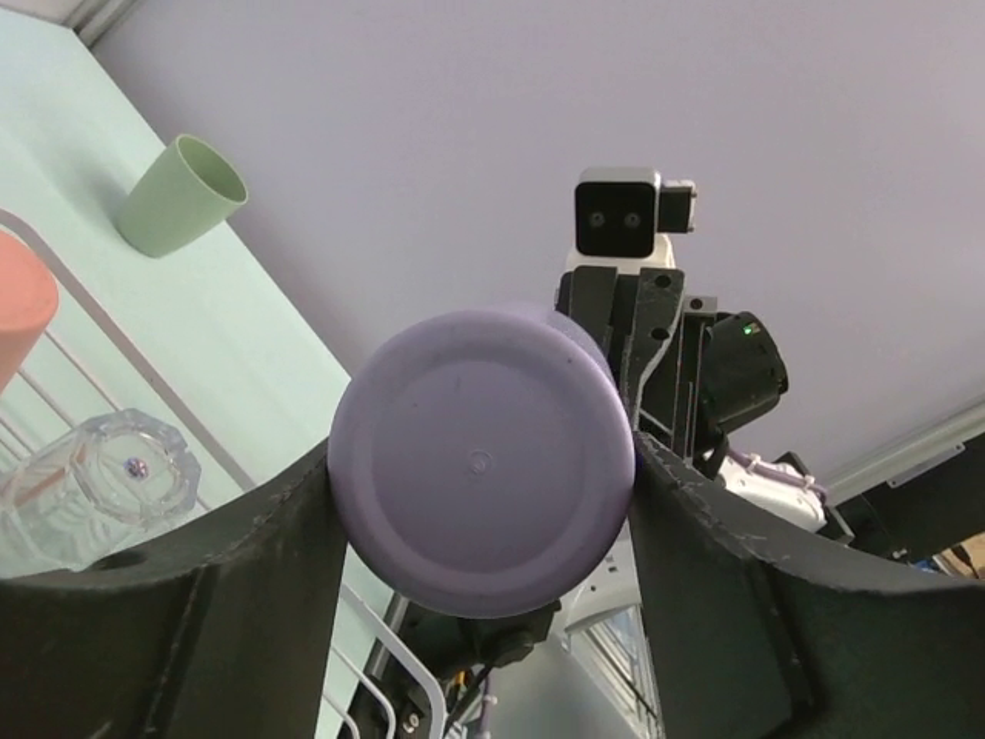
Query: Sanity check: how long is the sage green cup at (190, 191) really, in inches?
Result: 4.8 in
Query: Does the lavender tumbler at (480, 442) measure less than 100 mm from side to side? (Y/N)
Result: Y
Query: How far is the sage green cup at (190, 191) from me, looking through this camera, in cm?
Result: 53.3 cm
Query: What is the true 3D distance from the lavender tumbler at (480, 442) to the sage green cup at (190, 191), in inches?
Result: 20.8 in
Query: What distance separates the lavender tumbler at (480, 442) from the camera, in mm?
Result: 115 mm
